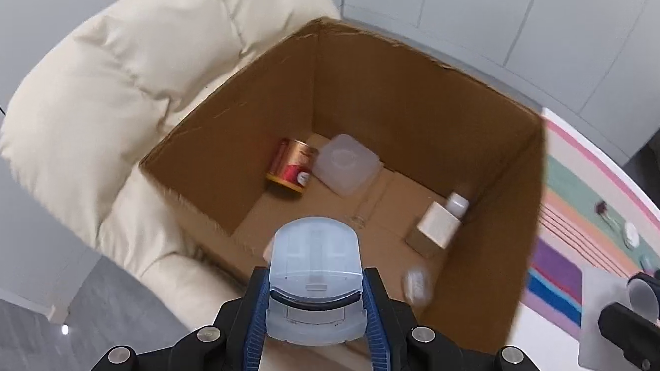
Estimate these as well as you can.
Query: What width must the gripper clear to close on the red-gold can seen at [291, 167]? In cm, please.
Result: Roughly 5.5 centimeters.
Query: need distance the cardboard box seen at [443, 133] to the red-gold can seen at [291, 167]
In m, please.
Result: It comes to 0.211 meters.
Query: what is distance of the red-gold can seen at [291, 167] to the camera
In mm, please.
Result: About 416 millimeters.
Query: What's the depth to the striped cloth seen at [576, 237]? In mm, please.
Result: It's roughly 388 millimeters from the lens.
